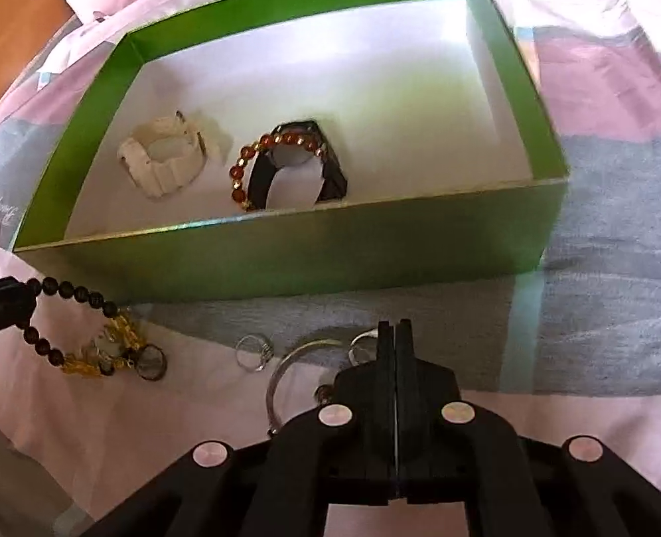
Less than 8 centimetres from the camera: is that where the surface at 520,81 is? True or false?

false

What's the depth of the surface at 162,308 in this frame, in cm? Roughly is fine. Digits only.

22

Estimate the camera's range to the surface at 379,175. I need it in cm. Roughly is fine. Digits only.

22

